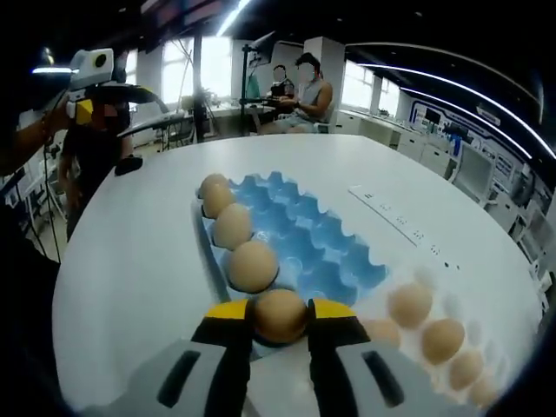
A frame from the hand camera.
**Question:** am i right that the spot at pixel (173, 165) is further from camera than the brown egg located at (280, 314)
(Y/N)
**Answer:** Y

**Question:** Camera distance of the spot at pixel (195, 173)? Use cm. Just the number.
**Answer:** 36.9

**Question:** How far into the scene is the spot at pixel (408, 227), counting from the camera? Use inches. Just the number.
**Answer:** 10.3

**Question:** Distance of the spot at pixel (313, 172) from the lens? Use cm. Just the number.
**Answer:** 40.1

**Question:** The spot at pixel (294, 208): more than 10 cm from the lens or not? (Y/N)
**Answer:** Y

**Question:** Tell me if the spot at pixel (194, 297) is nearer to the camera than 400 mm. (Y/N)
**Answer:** Y

